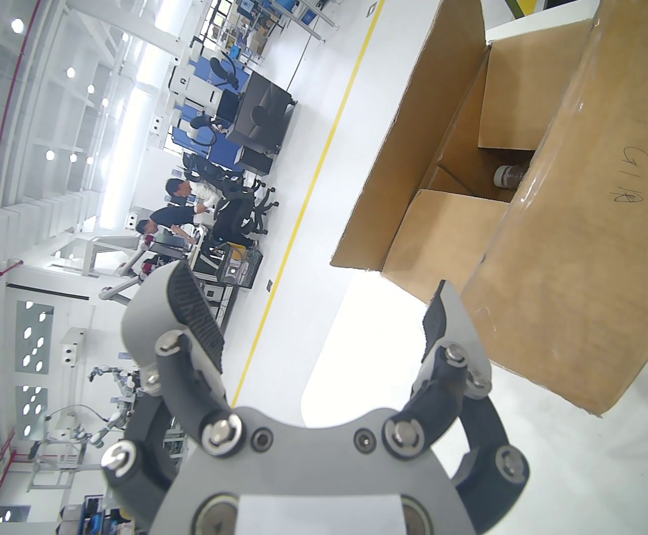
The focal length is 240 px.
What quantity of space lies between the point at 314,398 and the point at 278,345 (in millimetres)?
1588

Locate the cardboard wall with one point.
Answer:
(557, 228)

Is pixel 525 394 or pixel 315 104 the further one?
pixel 315 104

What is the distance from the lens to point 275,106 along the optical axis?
3.17m

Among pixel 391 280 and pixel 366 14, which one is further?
pixel 366 14

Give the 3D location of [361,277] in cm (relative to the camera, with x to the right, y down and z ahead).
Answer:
(11.1, 1.6, 58.7)

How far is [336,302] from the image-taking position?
1619 millimetres

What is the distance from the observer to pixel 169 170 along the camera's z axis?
18.242 ft

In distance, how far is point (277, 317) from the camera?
7.490ft

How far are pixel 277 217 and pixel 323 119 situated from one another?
1.14 metres

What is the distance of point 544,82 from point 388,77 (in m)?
1.92

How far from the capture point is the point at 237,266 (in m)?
2.95

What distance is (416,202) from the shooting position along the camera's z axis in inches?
11.58

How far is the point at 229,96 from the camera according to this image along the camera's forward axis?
3166mm

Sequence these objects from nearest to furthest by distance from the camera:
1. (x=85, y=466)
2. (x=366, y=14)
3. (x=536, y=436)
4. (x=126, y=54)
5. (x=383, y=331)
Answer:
(x=536, y=436) < (x=383, y=331) < (x=366, y=14) < (x=85, y=466) < (x=126, y=54)

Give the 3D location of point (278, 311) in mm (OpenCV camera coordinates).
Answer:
(-359, 390, 2294)

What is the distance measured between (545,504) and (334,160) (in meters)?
2.19

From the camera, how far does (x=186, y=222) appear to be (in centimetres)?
331.6
